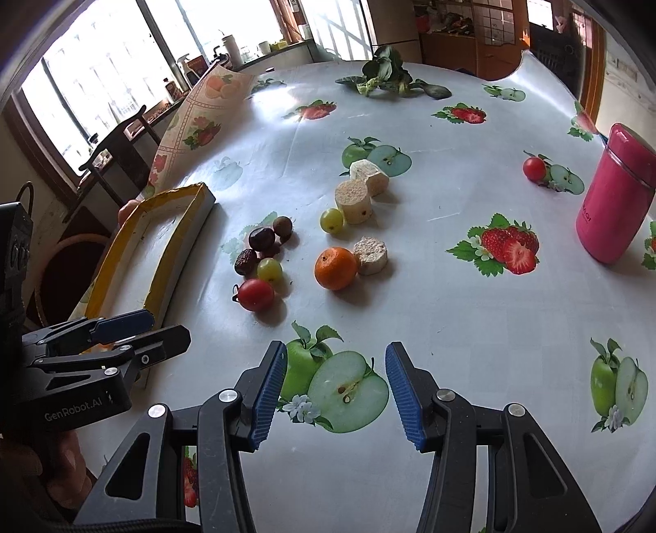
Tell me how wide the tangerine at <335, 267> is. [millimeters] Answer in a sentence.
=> Edge to edge, the tangerine at <335, 267> spans 33 millimeters.
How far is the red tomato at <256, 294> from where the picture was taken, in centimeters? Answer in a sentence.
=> The camera sees the red tomato at <256, 294> at a depth of 20.9 centimeters.
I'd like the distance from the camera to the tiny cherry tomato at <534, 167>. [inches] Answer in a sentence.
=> The range from the camera to the tiny cherry tomato at <534, 167> is 8.1 inches.
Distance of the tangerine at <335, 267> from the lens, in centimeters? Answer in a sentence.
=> The tangerine at <335, 267> sits 19.6 centimeters from the camera.
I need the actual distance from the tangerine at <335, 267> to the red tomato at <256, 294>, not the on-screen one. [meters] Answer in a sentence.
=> The distance separating the tangerine at <335, 267> and the red tomato at <256, 294> is roughly 0.073 meters.
